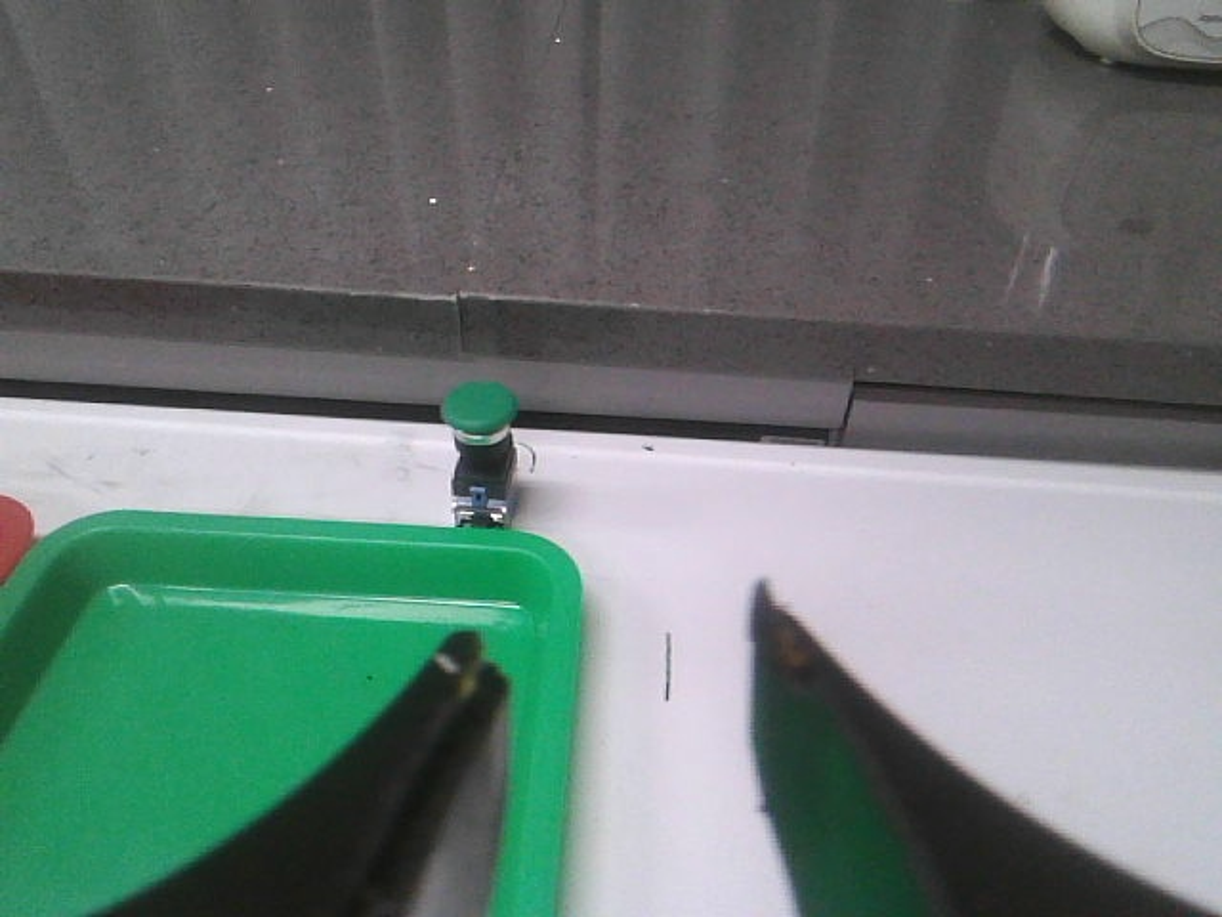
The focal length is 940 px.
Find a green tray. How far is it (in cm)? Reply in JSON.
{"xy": [193, 660], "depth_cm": 43.5}
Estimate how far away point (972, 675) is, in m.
0.444
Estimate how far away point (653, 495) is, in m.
0.531
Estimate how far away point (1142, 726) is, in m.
0.426
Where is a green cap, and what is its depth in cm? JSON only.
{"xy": [478, 409], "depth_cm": 46.8}
